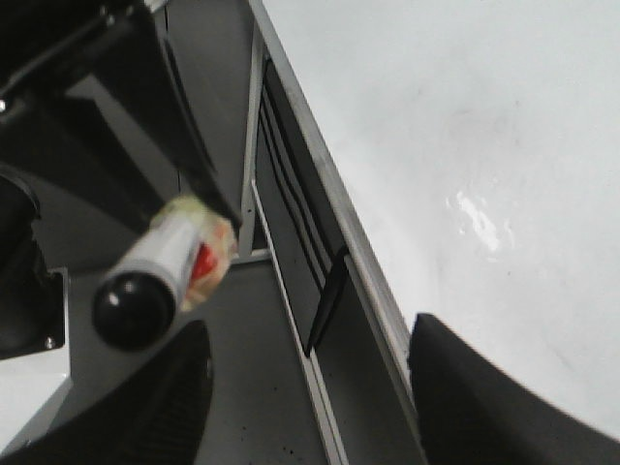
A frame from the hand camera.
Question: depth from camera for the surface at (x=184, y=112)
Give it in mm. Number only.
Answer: 162

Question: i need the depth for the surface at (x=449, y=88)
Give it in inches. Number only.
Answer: 16.4

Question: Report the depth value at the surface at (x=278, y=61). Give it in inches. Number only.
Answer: 22.5

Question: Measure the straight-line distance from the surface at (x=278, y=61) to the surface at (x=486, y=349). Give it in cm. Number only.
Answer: 40.4

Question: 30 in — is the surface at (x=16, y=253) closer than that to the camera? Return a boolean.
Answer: true

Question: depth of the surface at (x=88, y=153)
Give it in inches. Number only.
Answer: 6.4

